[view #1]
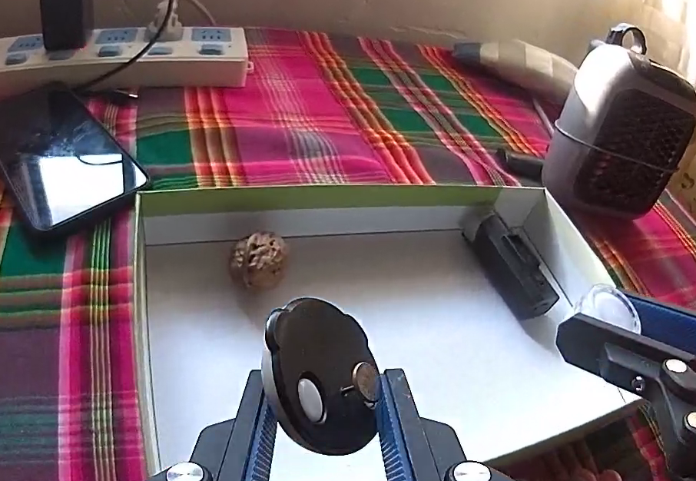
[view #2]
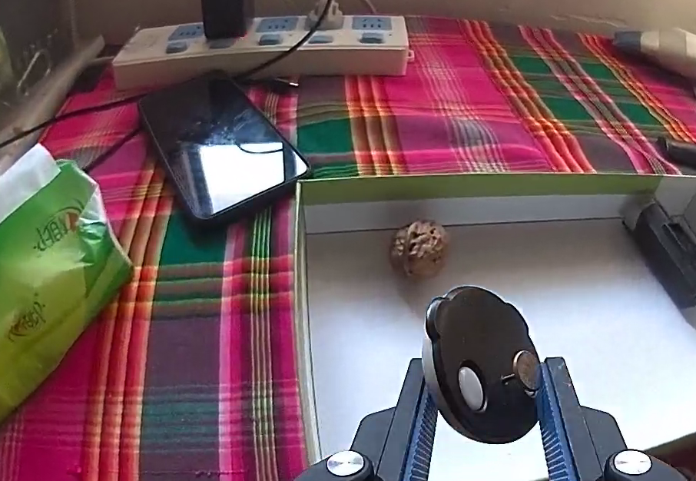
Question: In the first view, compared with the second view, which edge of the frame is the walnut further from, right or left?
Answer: right

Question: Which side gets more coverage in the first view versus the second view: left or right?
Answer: right

